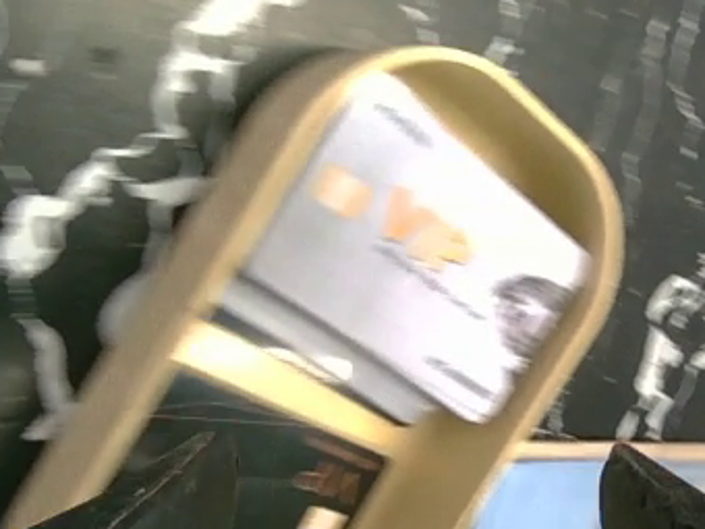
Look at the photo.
whats closer to the camera pixel (133,328) or pixel (554,216) Answer: Pixel (133,328).
depth from camera for pixel (204,391) Answer: 21.5 cm.
Estimate the distance from the camera to pixel (448,312). Answer: 20.8 cm.
How far from the camera would you say pixel (115,206) is? Answer: 20.4 cm.
Checking: how far is pixel (565,206) from my camera right now? Answer: 21.8 cm.
camera to pixel (519,137) distance pls Answer: 20.4 cm.
